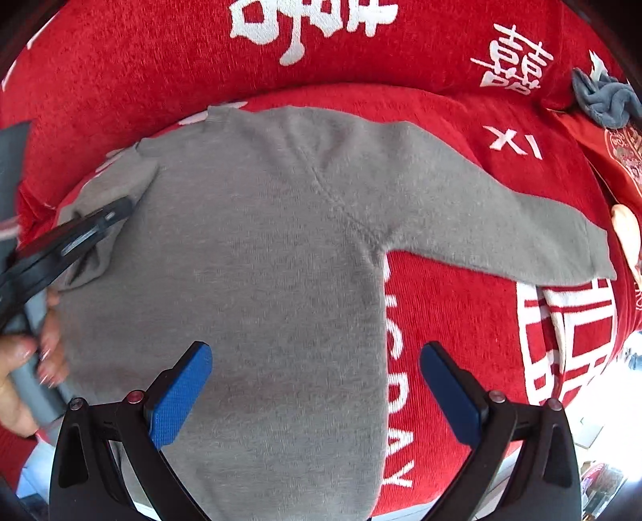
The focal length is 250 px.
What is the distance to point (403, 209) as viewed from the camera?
16.7 cm

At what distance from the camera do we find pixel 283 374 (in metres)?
0.140

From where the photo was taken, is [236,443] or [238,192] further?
[238,192]

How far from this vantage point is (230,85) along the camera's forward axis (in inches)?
8.51

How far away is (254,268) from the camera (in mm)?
163

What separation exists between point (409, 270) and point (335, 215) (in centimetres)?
6.4

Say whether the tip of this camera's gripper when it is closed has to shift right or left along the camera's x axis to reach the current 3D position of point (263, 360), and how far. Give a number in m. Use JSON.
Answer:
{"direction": "left", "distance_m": 0.034}

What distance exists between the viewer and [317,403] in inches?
5.26

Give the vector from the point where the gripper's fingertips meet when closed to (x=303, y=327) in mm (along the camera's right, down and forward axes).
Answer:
(-9, -3, 19)

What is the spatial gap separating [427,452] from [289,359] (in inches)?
4.68

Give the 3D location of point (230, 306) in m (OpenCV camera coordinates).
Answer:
(-0.057, 0.022, 0.156)

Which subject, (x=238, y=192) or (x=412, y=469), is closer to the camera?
(x=412, y=469)

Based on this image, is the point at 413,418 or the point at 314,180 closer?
the point at 413,418

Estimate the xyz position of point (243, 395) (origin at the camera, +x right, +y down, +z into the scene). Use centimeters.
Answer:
(-4.5, 7.7, 13.7)

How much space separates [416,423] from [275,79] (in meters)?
0.362

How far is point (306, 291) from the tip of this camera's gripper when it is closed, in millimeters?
36

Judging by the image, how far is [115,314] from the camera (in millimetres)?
161

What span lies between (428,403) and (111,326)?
10.08 inches

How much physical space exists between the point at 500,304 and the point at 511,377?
6.1 cm

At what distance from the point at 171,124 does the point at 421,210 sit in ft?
1.070

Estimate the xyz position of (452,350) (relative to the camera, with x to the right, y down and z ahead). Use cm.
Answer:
(9.2, 5.2, 14.2)

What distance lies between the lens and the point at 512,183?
0.205m

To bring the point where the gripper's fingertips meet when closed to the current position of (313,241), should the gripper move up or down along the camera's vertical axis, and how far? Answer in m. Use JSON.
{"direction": "up", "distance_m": 0.058}

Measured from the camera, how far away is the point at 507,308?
0.149 meters

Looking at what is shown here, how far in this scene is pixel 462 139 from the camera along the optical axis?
21.5cm
